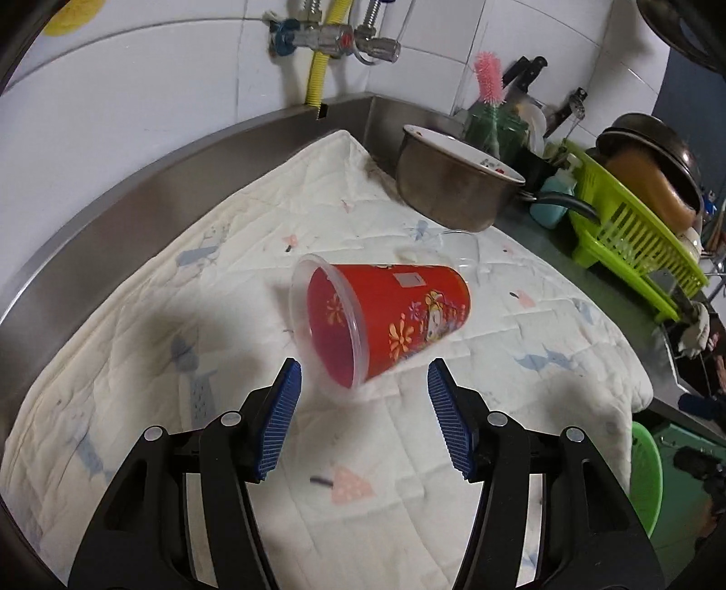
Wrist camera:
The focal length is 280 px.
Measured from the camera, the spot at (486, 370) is 21.9cm away.
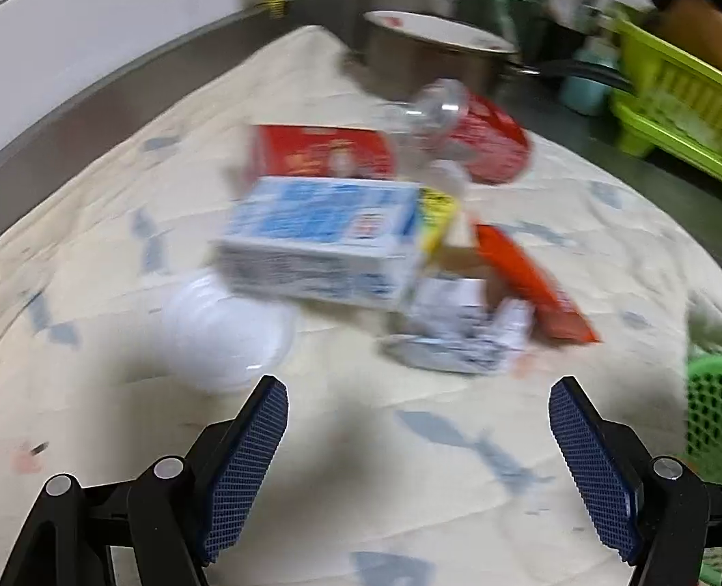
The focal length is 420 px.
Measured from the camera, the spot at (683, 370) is 26.4cm away.
